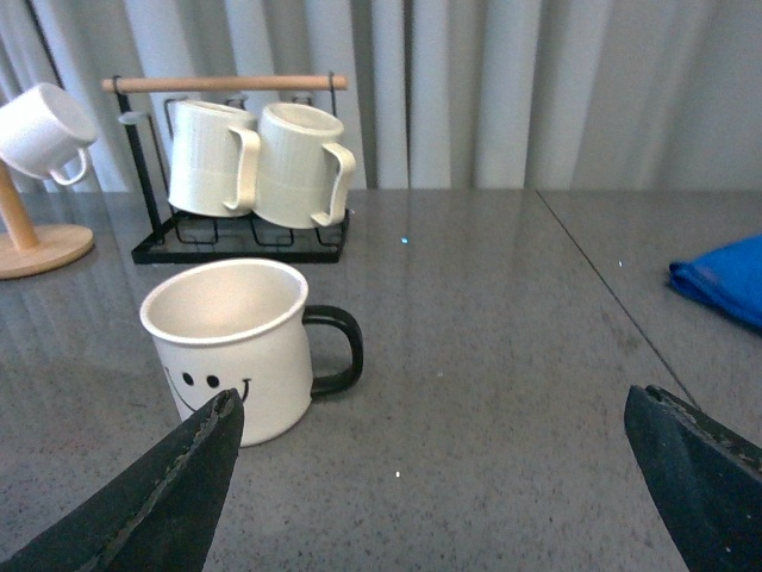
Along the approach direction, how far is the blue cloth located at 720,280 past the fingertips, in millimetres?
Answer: The blue cloth located at 720,280: 294mm.
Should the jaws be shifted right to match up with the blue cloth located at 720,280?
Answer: yes
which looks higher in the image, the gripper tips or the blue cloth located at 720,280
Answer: The blue cloth located at 720,280 is higher in the image.
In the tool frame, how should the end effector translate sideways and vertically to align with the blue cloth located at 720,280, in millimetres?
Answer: It's 295mm right and 132mm down.
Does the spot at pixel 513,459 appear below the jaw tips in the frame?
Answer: Yes.
